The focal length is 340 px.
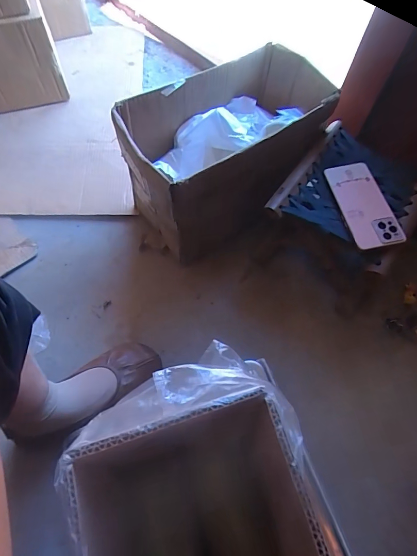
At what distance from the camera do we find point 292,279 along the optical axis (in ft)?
2.175

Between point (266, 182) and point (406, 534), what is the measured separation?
0.569 metres

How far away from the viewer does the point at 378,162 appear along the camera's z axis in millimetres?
591

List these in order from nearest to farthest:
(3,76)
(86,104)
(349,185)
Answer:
(349,185), (3,76), (86,104)

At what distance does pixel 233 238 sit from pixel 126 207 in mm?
241

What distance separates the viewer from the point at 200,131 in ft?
1.935

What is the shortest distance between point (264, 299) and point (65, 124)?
0.658 meters

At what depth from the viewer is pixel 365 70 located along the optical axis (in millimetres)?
596

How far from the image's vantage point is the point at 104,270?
67.9 centimetres

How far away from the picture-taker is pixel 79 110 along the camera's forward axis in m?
0.865

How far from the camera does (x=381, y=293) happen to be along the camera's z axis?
0.654 m

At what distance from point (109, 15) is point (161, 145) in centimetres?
66.9

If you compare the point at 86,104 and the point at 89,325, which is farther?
the point at 86,104

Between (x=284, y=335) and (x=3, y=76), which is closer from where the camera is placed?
(x=284, y=335)

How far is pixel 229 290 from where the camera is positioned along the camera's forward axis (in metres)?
0.671

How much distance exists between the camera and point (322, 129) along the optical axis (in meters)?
0.629

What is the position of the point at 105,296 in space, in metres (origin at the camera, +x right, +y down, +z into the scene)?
(-0.196, 0.036, 0.650)

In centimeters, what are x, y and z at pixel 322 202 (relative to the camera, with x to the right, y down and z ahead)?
(18.7, -12.4, 55.7)

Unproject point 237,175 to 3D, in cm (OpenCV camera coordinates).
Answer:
(4.4, -15.4, 51.0)

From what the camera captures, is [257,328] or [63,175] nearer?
[257,328]

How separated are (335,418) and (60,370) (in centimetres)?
47.6

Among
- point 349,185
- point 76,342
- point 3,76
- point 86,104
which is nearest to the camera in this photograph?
point 349,185

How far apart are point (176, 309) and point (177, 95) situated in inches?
14.73
